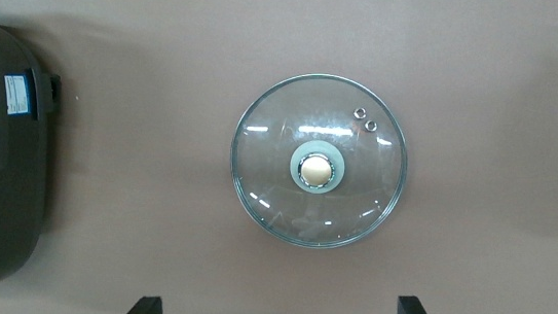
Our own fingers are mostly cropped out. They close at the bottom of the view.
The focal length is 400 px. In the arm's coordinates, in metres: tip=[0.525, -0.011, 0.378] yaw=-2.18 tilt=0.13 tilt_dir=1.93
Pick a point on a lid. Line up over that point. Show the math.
Lid: at (320, 161)
Where the gripper would land: (319, 146)
Offset right in the image ≈ 0.001 m
Offset up in the image ≈ -0.019 m
Image right, in the arm's axes = (cos(yaw), sin(yaw)) = (cos(-2.18), sin(-2.18)) = (-0.572, -0.820)
Image up, in the arm's axes = (-sin(yaw), cos(yaw)) = (0.820, -0.572)
Move = offset right × image right + offset up × image up = 0.001 × (-0.572, -0.820) + (-0.019) × (0.820, -0.572) = (-0.016, 0.010) m
New position = tip + move = (0.525, -0.011) + (-0.016, 0.010) = (0.509, -0.001) m
Length of the move = √((-0.016)² + 0.010²) = 0.019 m
Already lined up (within 0.02 m)? 0.019 < 0.02, so yes
